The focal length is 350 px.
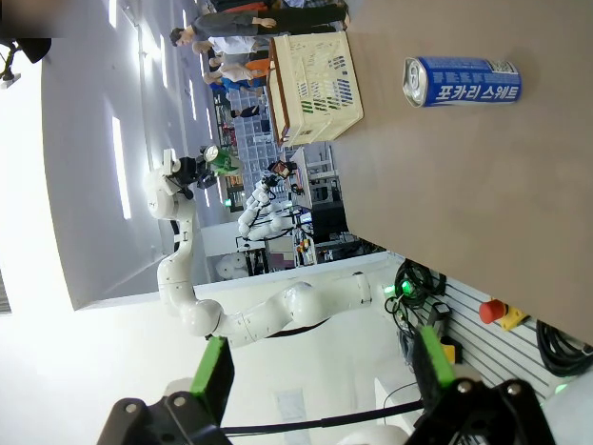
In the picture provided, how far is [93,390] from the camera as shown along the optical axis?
1289 millimetres

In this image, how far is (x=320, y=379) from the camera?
124.8cm

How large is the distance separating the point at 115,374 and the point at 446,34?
1644 mm

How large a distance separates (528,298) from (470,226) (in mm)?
184

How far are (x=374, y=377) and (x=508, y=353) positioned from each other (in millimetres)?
790

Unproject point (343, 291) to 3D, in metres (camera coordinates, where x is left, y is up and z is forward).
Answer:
(-0.143, -0.209, 1.038)

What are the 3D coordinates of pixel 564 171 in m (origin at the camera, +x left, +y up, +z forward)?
(-0.292, 0.057, 0.294)

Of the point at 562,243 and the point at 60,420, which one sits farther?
the point at 60,420

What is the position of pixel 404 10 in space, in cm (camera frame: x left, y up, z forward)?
(-21.5, 42.3, 57.8)

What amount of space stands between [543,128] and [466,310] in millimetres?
515

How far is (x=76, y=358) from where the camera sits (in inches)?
51.31

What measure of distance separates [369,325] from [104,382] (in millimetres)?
1200

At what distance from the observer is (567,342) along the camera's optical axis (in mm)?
362

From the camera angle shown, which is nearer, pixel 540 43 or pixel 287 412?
pixel 540 43

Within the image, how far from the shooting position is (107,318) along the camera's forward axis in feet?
4.28

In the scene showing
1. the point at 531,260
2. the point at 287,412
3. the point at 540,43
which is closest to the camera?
the point at 540,43

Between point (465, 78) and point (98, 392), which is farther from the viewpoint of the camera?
point (98, 392)

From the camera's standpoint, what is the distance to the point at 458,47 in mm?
446

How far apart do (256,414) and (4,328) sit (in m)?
1.44

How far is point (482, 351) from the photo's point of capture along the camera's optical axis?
0.65 m

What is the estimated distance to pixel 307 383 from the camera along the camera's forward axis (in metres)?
1.25

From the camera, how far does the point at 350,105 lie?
83.1 centimetres

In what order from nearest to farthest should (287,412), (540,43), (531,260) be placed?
(540,43)
(531,260)
(287,412)
